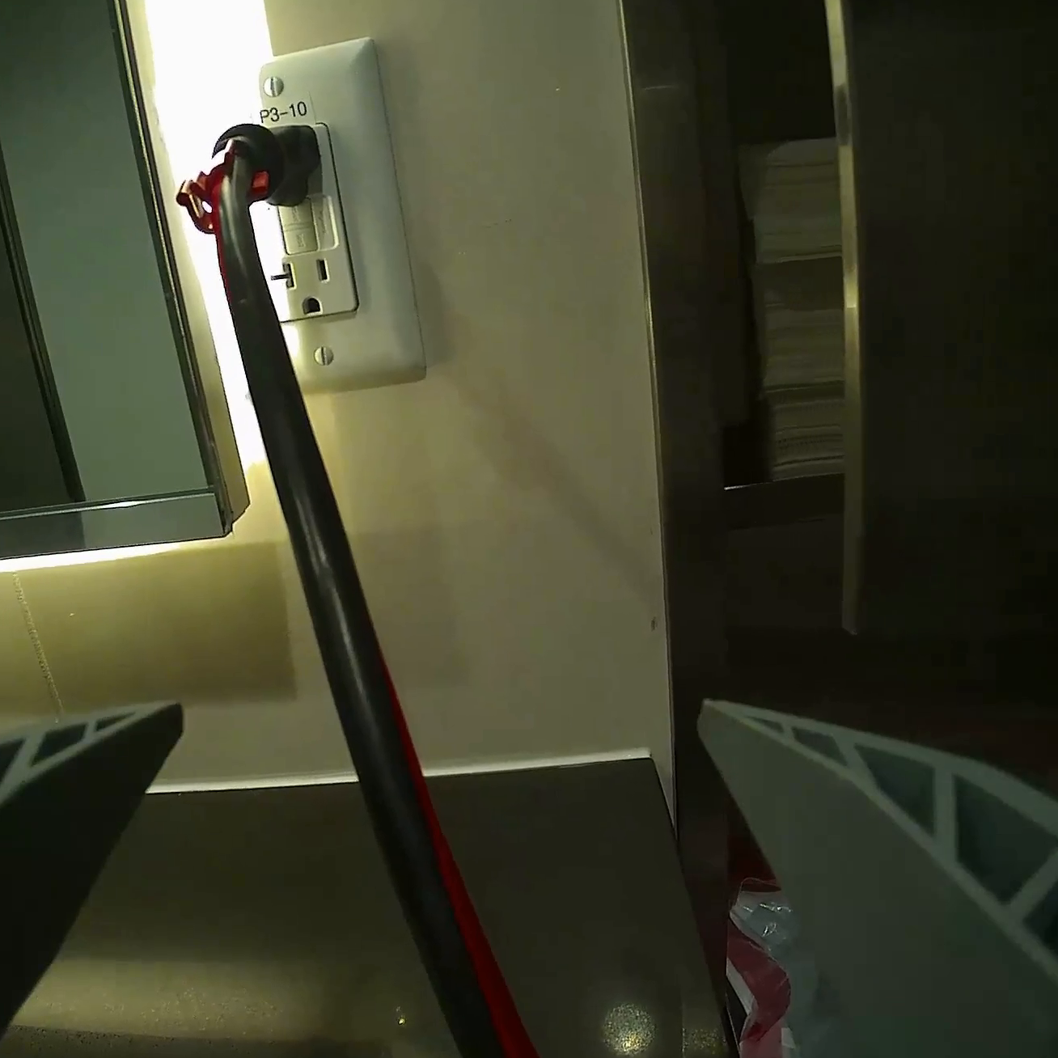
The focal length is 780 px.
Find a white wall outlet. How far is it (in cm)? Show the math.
Location: (335, 256)
Edges: (302, 52), (355, 387)
Apparent size = sqrt((355 - 302)^2 + (387 - 52)^2) = 339 px
True size: about 12.1 cm
Distance from the camera = focal length * true size / apparent size = 780 * 12.1 / 339 = 27.8 cm
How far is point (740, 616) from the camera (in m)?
0.322
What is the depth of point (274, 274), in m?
0.285
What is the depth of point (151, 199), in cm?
23.2
